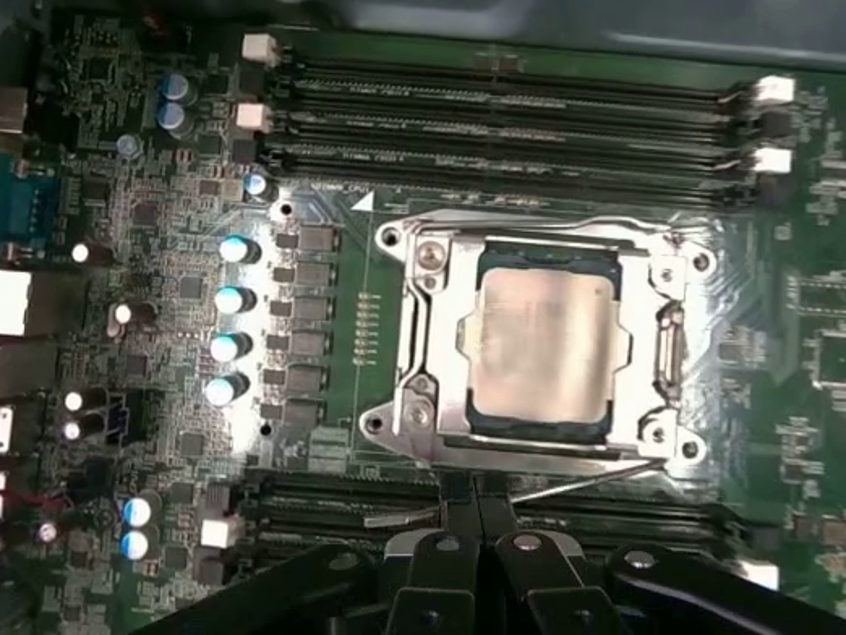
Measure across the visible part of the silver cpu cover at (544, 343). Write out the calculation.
Physical size ~ 8.3 cm
Edges: (400, 336), (685, 351)
Size in pixels = sqrt((685 - 400)**2 + (351 - 336)**2) = 285 px
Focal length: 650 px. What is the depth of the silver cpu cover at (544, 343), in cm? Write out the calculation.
Depth = focal length * physical size / size in pixels = 650 * 8.3 / 285 = 18.9 cm
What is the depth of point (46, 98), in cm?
18.9
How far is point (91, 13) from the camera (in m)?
0.20
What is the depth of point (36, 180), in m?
0.19
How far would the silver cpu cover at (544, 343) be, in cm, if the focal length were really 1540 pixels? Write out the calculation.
Depth = focal length * physical size / size in pixels = 1540 * 8.3 / 285 = 44.8 cm
